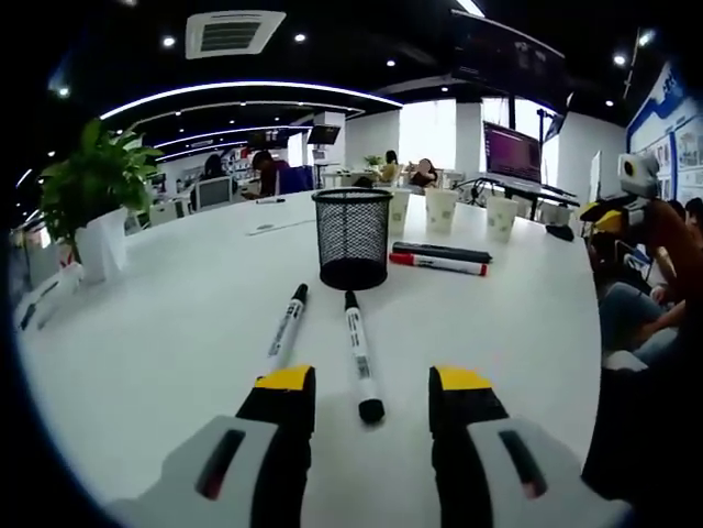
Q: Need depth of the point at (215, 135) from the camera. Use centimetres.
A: 455.4 centimetres
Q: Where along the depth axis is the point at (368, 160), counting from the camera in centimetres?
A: 435.8 centimetres
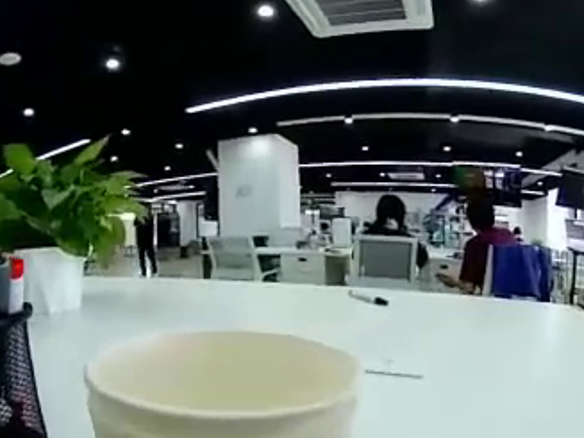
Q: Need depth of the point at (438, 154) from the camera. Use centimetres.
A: 596.3 centimetres
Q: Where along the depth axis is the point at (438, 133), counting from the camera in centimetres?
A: 577.5 centimetres
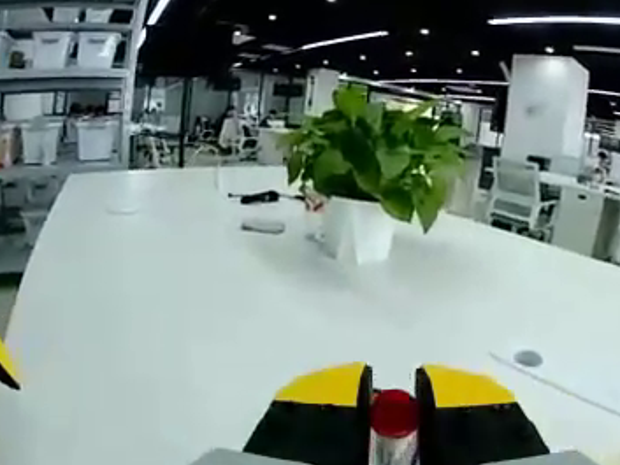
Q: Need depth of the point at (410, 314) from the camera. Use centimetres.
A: 52.8 centimetres
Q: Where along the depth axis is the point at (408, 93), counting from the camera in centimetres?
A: 521.0 centimetres
